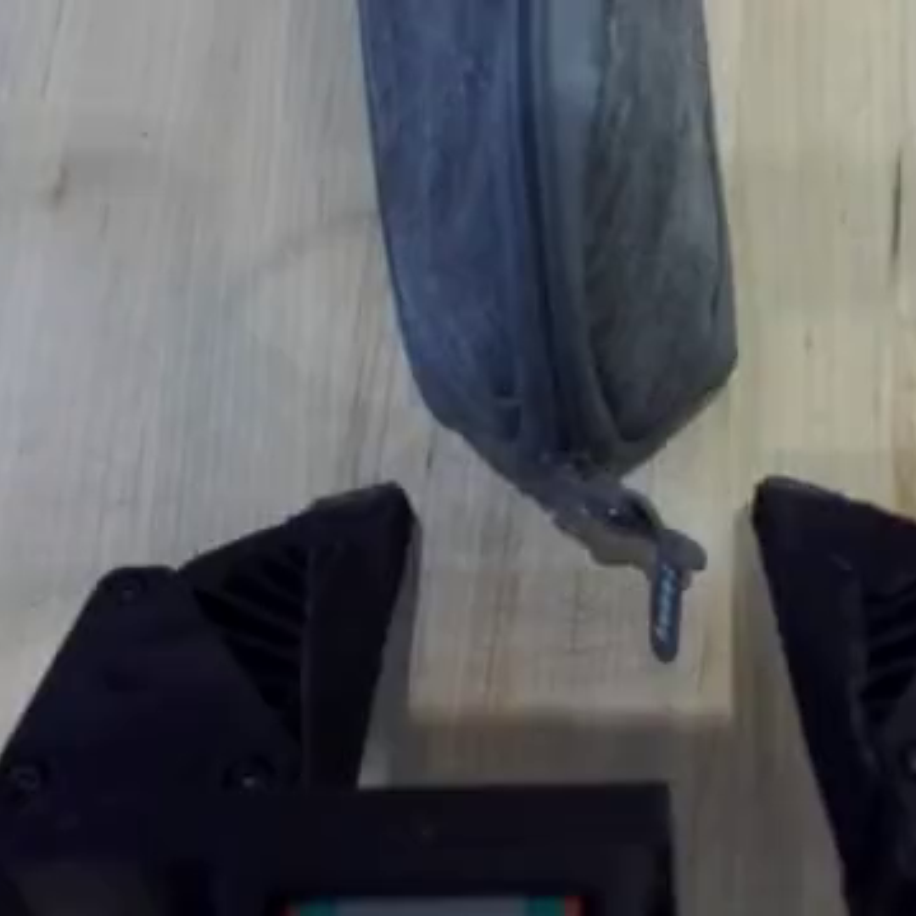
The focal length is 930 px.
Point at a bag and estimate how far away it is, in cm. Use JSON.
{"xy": [540, 97], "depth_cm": 14.1}
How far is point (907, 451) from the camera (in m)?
0.235
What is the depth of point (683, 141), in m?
0.165
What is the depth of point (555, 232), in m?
0.148
